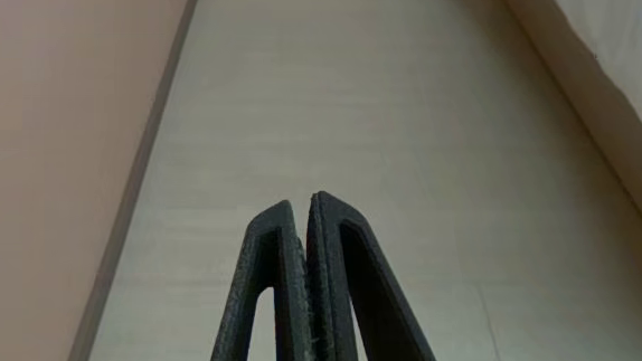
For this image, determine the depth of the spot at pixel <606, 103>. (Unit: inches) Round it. 55
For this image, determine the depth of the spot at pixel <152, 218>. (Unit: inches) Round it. 48
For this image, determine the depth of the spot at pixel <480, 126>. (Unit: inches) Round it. 60
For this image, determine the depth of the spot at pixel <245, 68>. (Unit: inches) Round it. 68
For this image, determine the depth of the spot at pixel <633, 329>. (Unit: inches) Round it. 41
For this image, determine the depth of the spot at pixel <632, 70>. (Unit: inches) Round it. 36
